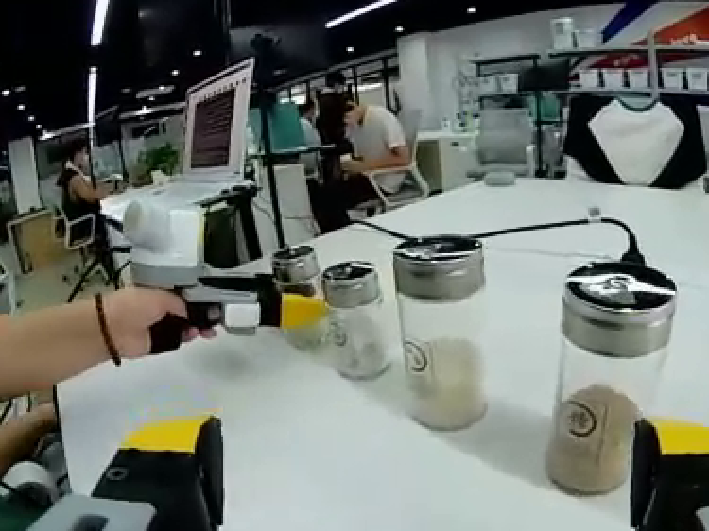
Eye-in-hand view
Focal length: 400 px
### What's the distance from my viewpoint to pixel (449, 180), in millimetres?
Looks like 3325 millimetres.

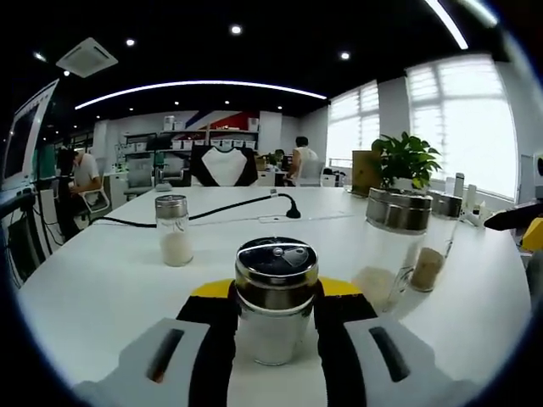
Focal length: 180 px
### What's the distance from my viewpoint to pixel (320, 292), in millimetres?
Looks like 88 millimetres.

